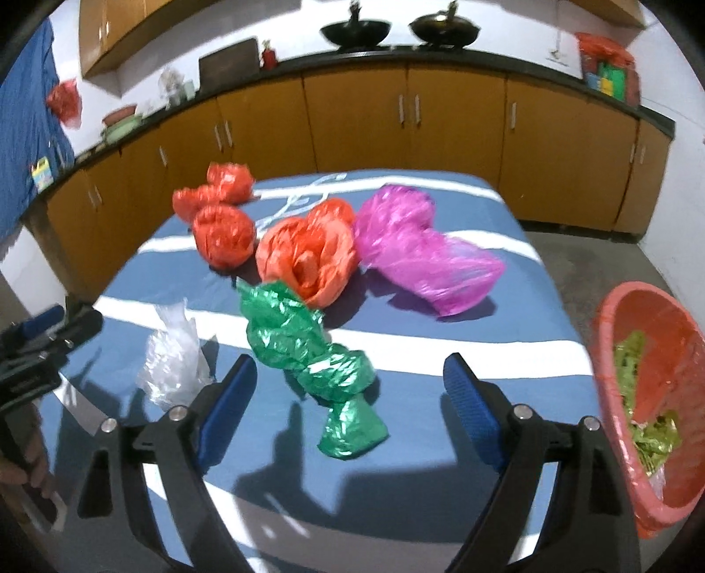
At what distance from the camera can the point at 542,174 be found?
0.866 metres

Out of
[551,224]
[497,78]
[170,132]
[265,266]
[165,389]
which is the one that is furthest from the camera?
[551,224]

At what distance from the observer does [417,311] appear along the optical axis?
19.6 cm

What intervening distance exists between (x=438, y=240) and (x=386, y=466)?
149 millimetres

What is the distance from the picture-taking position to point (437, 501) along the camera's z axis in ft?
0.331

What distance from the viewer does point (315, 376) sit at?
0.132 metres

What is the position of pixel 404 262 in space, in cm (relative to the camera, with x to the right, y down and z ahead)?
(3.5, -1.7, 17.7)

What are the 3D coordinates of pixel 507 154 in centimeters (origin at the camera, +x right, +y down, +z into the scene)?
(62.3, -53.0, 85.4)

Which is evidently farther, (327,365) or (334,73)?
(334,73)

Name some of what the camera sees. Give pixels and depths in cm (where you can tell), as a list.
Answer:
- pink basin (652, 397)
- green bag (309, 353): 13.5 cm
- orange bag (309, 256): 16.3 cm
- magenta bag (419, 251): 17.7 cm
- clear bag (174, 353)

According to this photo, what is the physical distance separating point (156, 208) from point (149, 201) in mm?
70

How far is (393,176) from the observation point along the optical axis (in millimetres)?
383

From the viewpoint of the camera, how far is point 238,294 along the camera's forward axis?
0.236m

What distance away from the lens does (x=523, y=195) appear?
0.956m

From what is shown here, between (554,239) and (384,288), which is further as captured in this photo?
(554,239)

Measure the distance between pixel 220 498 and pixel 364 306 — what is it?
0.559 ft

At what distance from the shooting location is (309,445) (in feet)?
0.439

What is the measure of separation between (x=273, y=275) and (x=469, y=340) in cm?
13.7
